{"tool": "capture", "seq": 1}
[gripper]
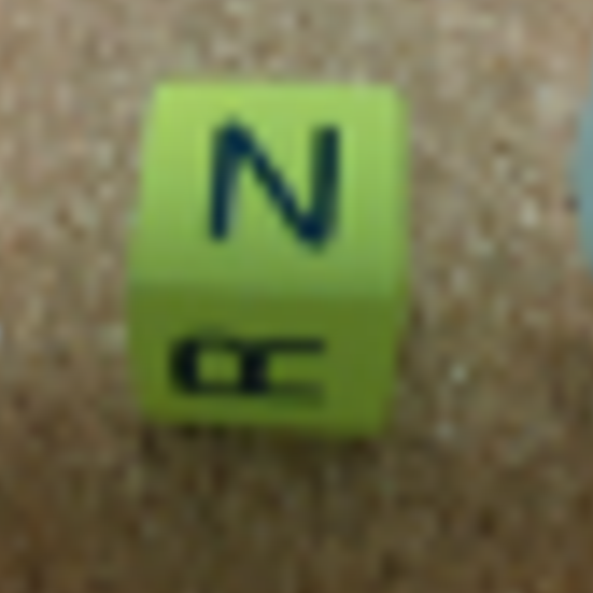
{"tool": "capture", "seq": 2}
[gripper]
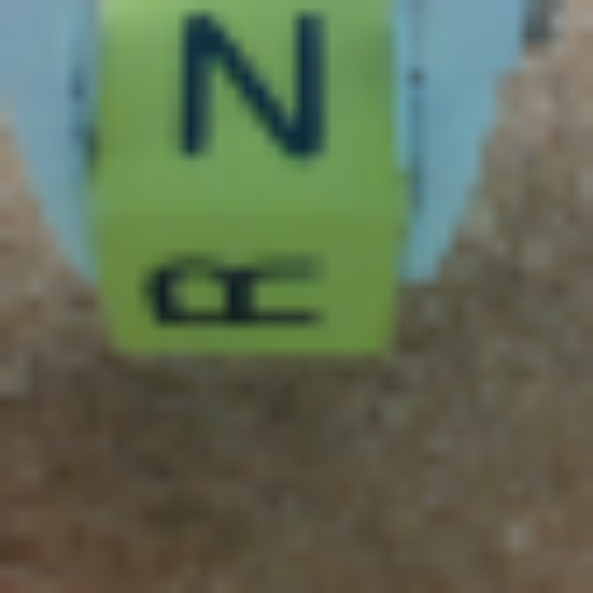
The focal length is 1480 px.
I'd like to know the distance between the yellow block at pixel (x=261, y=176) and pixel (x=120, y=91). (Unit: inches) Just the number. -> 0.8
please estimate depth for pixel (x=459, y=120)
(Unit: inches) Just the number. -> 6.6
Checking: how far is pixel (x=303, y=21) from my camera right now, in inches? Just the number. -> 6.9
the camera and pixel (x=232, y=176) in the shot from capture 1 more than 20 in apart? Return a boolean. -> false
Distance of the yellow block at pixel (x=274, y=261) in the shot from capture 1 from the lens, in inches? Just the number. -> 7.1
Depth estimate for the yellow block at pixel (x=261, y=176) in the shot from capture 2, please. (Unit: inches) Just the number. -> 6.6
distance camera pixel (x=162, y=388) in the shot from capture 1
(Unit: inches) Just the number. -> 7.8
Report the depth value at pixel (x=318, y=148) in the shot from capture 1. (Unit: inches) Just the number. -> 7.3
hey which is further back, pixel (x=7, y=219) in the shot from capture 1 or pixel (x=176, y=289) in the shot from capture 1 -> pixel (x=7, y=219) in the shot from capture 1
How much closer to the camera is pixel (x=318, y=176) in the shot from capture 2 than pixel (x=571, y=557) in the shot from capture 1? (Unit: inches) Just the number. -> 1.2
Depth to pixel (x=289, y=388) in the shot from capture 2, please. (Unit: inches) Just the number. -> 8.2
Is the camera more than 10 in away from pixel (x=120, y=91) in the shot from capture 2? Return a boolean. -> false
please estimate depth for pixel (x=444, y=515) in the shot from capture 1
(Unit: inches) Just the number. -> 8.0
